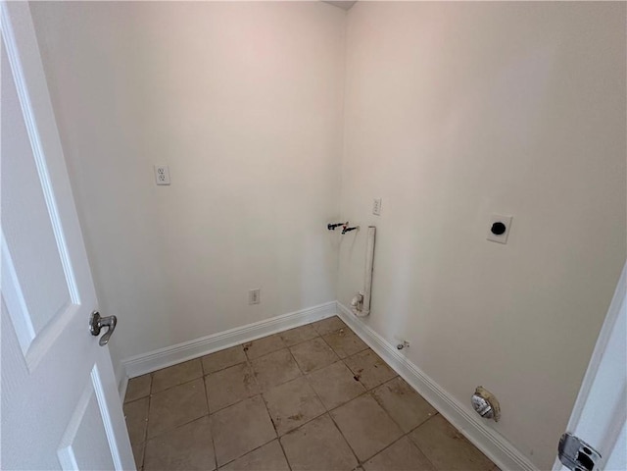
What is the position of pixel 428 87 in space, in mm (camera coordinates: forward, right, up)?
(1306, 589, 755)

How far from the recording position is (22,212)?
459mm

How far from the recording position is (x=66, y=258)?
60 centimetres

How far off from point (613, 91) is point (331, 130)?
1.42 m

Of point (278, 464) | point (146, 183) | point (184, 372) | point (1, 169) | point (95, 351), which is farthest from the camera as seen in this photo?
point (184, 372)

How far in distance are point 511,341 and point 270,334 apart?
5.22 ft

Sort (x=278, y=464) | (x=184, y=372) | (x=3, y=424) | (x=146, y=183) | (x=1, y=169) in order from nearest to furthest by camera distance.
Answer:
(x=3, y=424)
(x=1, y=169)
(x=278, y=464)
(x=146, y=183)
(x=184, y=372)

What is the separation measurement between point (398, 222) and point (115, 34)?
1.76 m

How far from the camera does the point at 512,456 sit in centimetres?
115

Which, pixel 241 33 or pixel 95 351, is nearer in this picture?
pixel 95 351

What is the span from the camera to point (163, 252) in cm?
158

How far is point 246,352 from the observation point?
6.20 ft

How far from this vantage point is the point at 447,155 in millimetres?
1265

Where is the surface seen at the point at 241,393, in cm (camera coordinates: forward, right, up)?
(155, -44, -96)

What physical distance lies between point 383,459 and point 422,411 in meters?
0.38

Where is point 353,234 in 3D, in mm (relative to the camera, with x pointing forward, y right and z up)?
(2027, 315, 12)

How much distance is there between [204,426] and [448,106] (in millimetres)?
2055

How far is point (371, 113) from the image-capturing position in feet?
5.50

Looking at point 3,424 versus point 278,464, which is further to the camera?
point 278,464

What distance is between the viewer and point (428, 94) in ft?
4.30

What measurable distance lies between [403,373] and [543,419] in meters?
0.75

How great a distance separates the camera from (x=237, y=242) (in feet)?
5.88

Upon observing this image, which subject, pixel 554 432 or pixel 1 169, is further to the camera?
pixel 554 432
